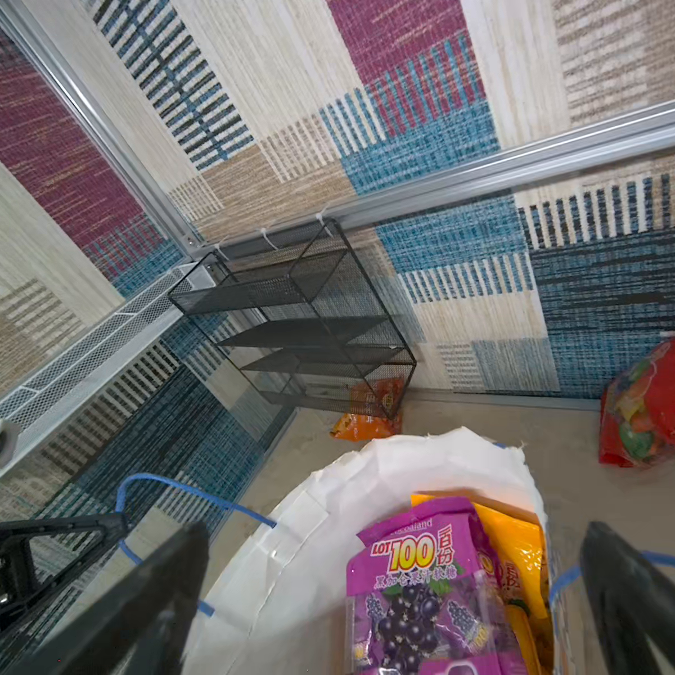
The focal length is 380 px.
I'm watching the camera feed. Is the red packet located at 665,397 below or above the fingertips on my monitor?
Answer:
In the photo, the red packet located at 665,397 is above the fingertips.
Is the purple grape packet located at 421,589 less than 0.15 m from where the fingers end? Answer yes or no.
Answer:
no
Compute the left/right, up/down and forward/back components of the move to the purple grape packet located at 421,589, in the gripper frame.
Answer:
It's 25 mm right, 229 mm down and 128 mm forward in the gripper's frame.
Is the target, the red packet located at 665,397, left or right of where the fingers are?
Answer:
Pretty sure it's right.
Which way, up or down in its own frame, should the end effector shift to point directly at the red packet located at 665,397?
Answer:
In the gripper's frame, the vertical direction toward the red packet located at 665,397 is down.
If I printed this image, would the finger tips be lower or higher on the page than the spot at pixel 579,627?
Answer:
The finger tips are higher in the image.
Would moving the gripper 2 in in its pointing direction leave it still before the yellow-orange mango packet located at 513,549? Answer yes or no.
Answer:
yes
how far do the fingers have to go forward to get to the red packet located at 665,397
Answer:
279 mm forward.
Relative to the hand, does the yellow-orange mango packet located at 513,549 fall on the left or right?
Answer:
My answer: right.
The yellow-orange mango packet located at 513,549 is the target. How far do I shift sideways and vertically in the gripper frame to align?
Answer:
You'd move 106 mm right and 214 mm down.
